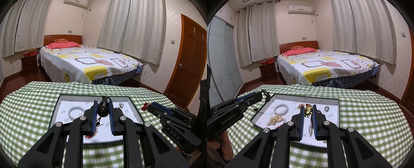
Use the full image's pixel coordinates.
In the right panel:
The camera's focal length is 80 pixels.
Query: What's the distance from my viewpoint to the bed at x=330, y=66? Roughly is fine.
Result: About 66 centimetres.
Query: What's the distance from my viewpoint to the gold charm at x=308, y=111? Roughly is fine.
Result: About 12 centimetres.
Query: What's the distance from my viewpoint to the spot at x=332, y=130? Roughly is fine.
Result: About 7 centimetres.
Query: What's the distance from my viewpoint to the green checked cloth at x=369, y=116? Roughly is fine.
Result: About 24 centimetres.
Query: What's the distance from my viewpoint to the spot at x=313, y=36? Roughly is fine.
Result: About 242 centimetres.
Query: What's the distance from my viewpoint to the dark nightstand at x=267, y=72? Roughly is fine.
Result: About 198 centimetres.
